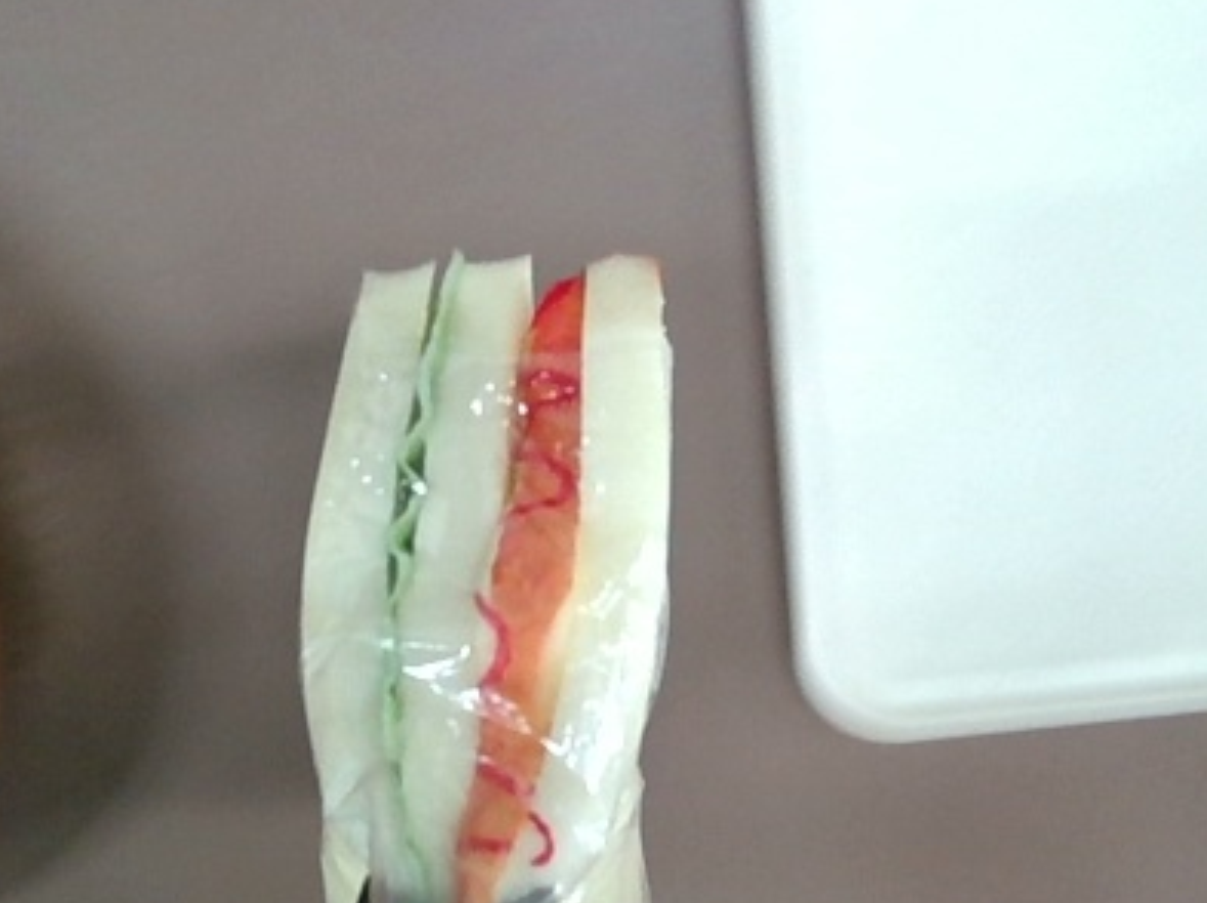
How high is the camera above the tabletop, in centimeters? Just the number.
35.5
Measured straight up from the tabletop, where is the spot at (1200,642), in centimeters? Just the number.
0.0
